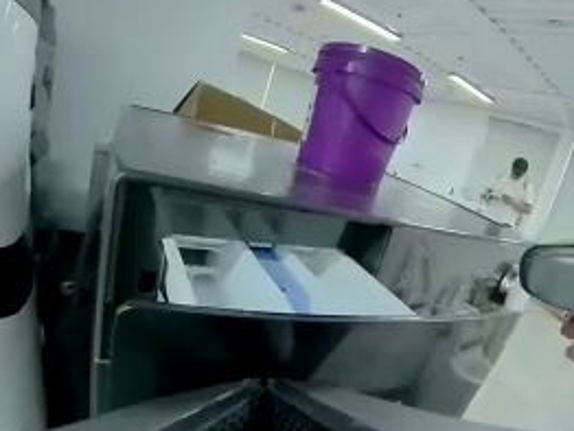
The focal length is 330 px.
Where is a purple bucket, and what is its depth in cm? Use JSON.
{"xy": [364, 90], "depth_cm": 40.9}
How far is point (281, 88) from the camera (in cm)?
688.6
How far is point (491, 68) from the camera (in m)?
3.74
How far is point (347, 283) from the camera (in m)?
0.21
